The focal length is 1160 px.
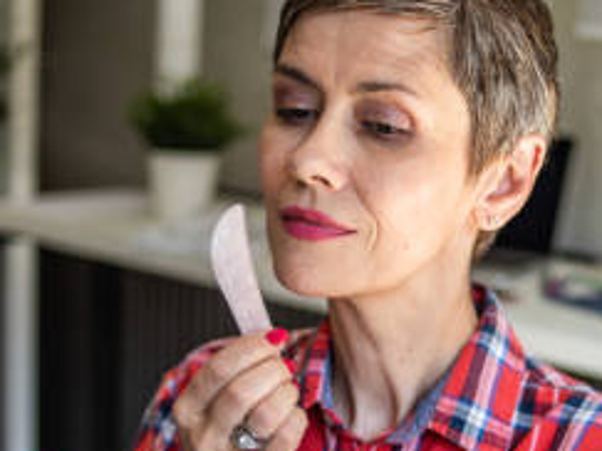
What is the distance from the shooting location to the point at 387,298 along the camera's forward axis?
3.58 ft

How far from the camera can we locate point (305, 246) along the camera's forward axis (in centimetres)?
103

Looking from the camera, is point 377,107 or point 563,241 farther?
point 563,241

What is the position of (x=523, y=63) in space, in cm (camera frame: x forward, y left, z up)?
(105, -20, 15)

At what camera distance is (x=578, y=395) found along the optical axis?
1048 millimetres

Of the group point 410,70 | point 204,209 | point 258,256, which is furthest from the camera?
point 204,209

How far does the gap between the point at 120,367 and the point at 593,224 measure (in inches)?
51.8

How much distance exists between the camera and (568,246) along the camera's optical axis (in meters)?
2.43

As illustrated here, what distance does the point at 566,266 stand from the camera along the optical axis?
2.33 metres

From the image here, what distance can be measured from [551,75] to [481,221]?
15 cm

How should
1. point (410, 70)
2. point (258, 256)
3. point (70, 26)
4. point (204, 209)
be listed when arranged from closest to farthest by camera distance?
point (410, 70)
point (258, 256)
point (204, 209)
point (70, 26)

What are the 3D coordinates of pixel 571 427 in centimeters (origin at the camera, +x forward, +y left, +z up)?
(101, -24, -18)

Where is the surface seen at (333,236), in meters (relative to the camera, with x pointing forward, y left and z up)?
(1.02, -0.03, -0.01)

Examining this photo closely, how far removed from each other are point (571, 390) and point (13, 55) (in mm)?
2232

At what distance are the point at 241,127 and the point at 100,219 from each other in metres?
0.43

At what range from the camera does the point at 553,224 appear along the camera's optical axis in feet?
7.54

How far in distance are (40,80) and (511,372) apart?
275 centimetres

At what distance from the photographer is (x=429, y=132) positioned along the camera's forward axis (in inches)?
40.1

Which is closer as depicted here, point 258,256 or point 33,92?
point 258,256

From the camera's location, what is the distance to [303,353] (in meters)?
1.23

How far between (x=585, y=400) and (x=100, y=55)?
260 cm

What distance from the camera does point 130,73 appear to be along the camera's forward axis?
333 centimetres

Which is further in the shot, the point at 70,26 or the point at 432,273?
the point at 70,26
